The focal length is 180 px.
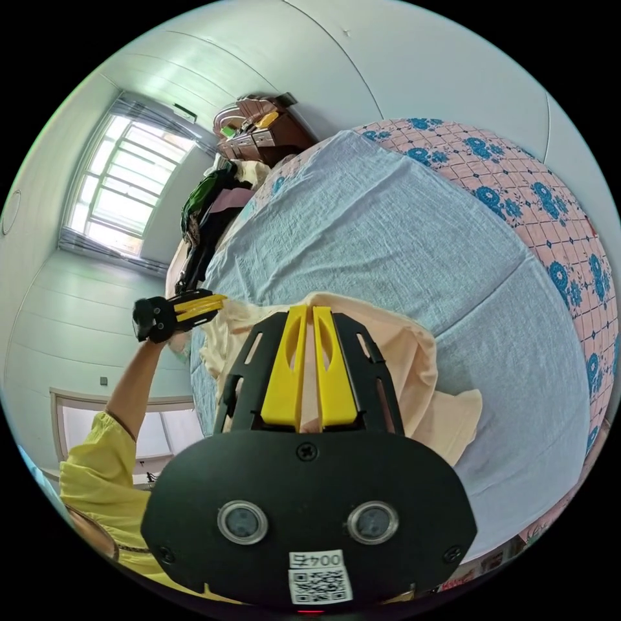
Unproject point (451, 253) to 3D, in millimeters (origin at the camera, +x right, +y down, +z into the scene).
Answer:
(230, -103, 235)

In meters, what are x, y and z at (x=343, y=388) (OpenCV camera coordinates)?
(0.013, 0.029, 0.070)

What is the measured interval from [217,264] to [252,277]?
243mm

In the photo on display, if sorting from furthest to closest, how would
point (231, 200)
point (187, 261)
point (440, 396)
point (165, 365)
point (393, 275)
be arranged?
point (165, 365), point (187, 261), point (231, 200), point (393, 275), point (440, 396)

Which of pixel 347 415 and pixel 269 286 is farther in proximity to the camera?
pixel 269 286

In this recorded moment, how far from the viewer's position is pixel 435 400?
0.200 meters

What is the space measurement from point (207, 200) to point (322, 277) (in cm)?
141.9

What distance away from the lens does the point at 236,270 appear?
0.559 metres

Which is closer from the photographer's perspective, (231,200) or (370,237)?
(370,237)

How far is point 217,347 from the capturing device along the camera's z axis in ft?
1.811

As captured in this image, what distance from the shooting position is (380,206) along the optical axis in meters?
0.317

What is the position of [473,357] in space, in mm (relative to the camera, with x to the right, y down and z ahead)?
(239, 60, 201)

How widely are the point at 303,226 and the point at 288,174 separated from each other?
287 millimetres

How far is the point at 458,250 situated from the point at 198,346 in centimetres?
87.3

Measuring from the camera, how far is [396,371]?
237 mm

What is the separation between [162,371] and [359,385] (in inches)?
120.97

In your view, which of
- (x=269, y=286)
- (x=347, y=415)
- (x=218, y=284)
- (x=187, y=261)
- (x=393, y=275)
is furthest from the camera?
(x=187, y=261)

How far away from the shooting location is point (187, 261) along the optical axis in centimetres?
151.9

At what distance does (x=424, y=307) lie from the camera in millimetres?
255

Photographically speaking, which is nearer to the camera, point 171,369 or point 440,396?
point 440,396

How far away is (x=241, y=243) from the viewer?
21.93 inches

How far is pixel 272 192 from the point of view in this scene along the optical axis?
21.34 inches

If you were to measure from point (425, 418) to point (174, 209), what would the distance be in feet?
12.552
